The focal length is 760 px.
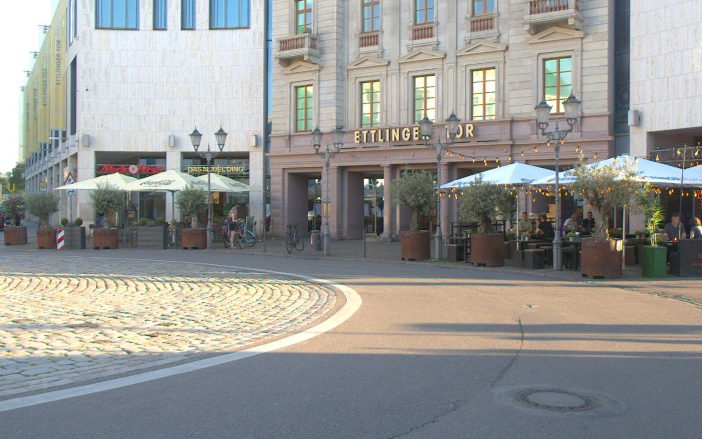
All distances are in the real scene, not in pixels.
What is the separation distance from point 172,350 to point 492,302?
602 centimetres

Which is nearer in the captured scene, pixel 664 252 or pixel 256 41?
pixel 664 252

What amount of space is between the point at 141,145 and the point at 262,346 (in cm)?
3316

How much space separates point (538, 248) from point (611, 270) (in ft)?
9.50

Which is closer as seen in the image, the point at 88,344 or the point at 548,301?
the point at 88,344

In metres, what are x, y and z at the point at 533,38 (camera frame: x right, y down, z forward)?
(7.24, -6.85, 29.69)

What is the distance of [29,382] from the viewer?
20.7ft

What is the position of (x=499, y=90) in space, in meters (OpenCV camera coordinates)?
(6.22, -5.14, 31.37)

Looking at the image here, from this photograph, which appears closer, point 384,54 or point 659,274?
point 659,274

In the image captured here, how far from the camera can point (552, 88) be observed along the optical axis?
3060cm

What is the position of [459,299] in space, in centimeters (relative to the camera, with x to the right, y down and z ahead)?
(181, 127, 1252)

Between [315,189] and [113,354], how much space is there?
3384cm

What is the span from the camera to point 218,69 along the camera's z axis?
3896cm

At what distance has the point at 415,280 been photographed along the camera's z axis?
16289 millimetres

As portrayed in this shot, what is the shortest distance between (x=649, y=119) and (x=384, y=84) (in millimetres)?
12182

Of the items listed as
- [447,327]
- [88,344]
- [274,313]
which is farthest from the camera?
[274,313]

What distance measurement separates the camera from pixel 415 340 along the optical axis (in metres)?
8.64

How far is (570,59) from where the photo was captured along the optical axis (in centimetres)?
2897

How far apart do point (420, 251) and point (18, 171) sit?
6655 centimetres

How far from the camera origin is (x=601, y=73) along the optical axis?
93.1ft

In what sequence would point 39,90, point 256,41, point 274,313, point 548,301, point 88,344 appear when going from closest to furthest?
1. point 88,344
2. point 274,313
3. point 548,301
4. point 256,41
5. point 39,90

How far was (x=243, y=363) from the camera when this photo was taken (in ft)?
23.6

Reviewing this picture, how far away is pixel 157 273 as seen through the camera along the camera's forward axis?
17415mm
